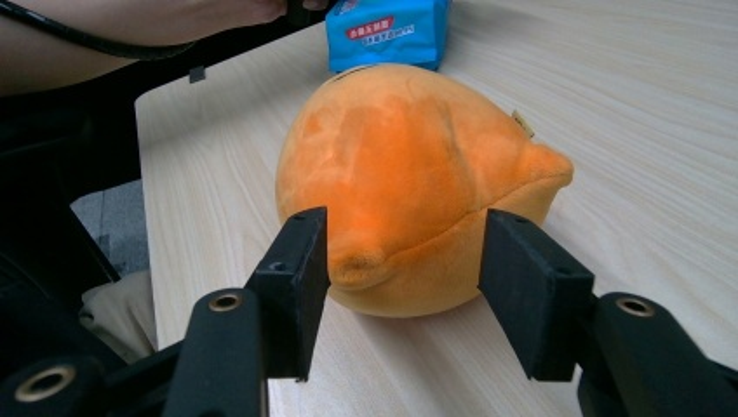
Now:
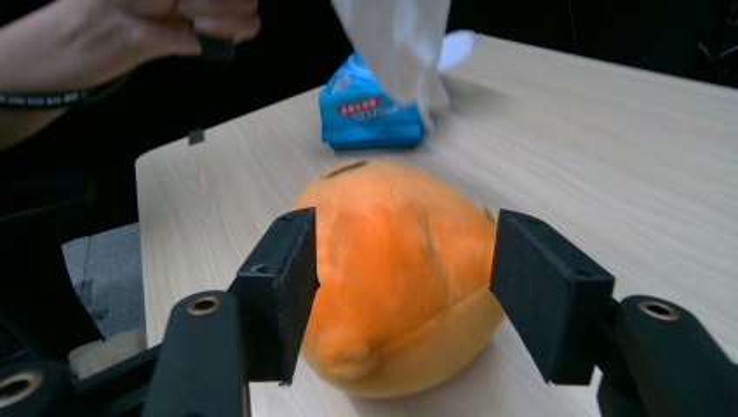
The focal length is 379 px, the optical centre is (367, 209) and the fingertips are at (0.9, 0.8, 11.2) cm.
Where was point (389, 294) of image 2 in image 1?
[407, 193]
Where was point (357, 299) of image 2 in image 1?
[370, 200]
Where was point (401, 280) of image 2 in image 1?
[421, 177]
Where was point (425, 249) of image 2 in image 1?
[449, 144]
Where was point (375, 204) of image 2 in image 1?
[389, 96]
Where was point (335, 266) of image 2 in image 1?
[343, 167]
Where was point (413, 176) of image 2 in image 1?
[433, 74]
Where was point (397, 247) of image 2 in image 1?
[416, 140]
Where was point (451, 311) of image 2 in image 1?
[479, 216]
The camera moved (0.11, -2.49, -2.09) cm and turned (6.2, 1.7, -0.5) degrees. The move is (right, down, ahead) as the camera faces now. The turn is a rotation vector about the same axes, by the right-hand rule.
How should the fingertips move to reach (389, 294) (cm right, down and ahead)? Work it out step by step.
Match in image 1: (407, 193)
Lens distortion: small
With the camera's turn undone = (407, 193) rotated by (-6.2, -1.7, 0.5) degrees = (396, 234)
Disparity in y = 234 − 294 = -60 px
Pixels from centre = 234 − 209 = 25 px
Depth = (focal length × move down − pixels from centre × move ahead) ÷ disparity = (379 × (-2.49) − 25 × (-2.09)) ÷ (-60) = (-943.71 − (-52.25)) ÷ (-60) = -891.46 ÷ (-60) = 14.9 cm
Right of the camera = (x − centre x) × depth ÷ focal length = (389 − 367) × 14.9 ÷ 379 = 0.9 cm
Down from the camera = (y − centre y) × depth ÷ focal length = (294 − 209) × 14.9 ÷ 379 = 3.3 cm
From the fingertips = (right, down, depth) − fingertips = (0.9, 3.3, 14.9) − (0.9, 0.8, 11.2) = (0.0, 2.5, 3.7) cm
Would closing now pinch that exact spot? no
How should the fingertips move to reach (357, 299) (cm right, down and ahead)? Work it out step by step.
Match in image 1: (370, 200)
Lens distortion: small
With the camera's turn undone = (370, 200) rotated by (-6.2, -1.7, 0.5) degrees = (359, 241)
Disparity in y = 241 − 299 = -58 px
Pixels from centre = 241 − 209 = 32 px
Depth = (focal length × move down − pixels from centre × move ahead) ÷ disparity = (379 × (-2.49) − 32 × (-2.09)) ÷ (-58) = (-943.71 − (-66.88)) ÷ (-58) = -876.83 ÷ (-58) = 15.1 cm
Right of the camera = (x − centre x) × depth ÷ focal length = (357 − 367) × 15.1 ÷ 379 = -0.4 cm
Down from the camera = (y − centre y) × depth ÷ focal length = (299 − 209) × 15.1 ÷ 379 = 3.6 cm
From the fingertips = (right, down, depth) − fingertips = (-0.4, 3.6, 15.1) − (0.9, 0.8, 11.2) = (-1.3, 2.8, 3.9) cm
Would closing now pinch that exact spot? no
